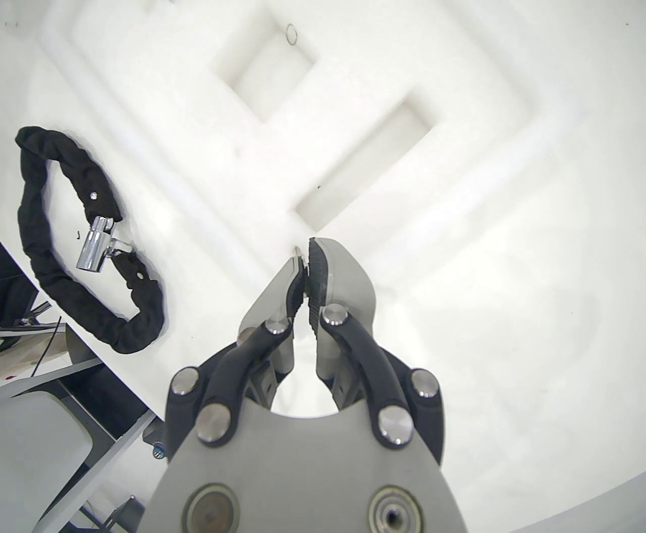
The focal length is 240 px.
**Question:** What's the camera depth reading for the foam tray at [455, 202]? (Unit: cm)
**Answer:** 14.3

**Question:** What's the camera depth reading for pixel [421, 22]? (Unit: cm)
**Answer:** 11.6

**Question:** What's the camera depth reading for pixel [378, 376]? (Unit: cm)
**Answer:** 6.7

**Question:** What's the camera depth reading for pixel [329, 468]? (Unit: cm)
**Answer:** 5.1

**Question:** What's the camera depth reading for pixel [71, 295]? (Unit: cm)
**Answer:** 24.9

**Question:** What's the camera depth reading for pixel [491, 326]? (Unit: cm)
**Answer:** 18.2

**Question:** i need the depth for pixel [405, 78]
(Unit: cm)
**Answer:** 12.7

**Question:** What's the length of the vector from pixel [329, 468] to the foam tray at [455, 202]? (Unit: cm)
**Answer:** 14.8

